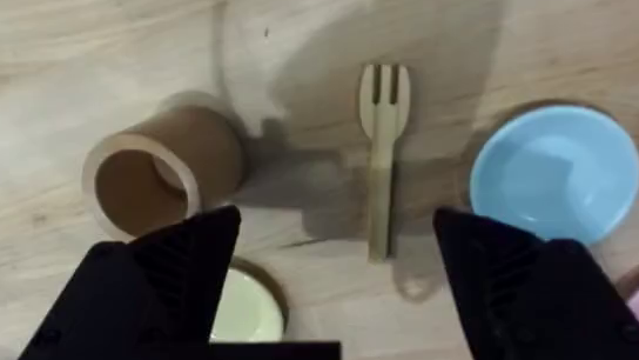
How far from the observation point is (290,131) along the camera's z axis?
9.13 inches

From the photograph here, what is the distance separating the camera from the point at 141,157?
0.220 metres

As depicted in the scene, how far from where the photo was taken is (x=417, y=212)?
0.237 meters

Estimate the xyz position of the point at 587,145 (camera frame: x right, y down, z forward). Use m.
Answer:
(0.129, -0.017, 0.203)

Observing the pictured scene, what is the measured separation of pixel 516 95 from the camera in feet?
0.677

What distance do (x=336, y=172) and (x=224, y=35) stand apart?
0.091 metres

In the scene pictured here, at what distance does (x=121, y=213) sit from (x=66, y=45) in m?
0.097

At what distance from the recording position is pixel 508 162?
0.213 metres

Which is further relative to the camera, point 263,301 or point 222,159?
point 263,301

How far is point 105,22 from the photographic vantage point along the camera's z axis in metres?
0.227

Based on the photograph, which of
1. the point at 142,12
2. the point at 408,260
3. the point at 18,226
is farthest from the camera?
the point at 18,226

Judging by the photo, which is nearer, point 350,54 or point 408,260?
point 350,54

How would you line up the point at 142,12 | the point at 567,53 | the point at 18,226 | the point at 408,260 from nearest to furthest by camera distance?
the point at 567,53
the point at 142,12
the point at 408,260
the point at 18,226

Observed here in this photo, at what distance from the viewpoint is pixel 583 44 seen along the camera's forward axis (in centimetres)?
19.3

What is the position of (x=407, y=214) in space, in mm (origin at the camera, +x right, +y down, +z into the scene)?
(49, 19, 239)

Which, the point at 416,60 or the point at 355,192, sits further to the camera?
the point at 355,192

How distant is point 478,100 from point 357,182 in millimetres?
75

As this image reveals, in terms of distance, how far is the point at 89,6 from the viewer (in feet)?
0.738

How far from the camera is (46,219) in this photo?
27.9 centimetres

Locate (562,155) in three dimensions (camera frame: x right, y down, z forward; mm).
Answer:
(119, -12, 208)

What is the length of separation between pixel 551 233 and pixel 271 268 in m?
0.160

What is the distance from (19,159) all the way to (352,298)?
0.719ft
